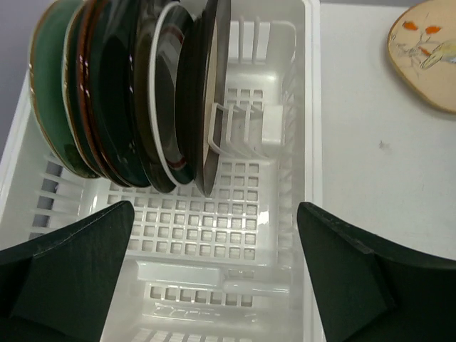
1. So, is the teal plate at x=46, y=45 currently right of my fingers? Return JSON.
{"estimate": false}
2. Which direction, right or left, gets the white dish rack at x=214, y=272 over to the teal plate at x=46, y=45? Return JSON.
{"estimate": "left"}
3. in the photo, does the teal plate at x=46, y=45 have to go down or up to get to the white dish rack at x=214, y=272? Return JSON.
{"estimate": "down"}
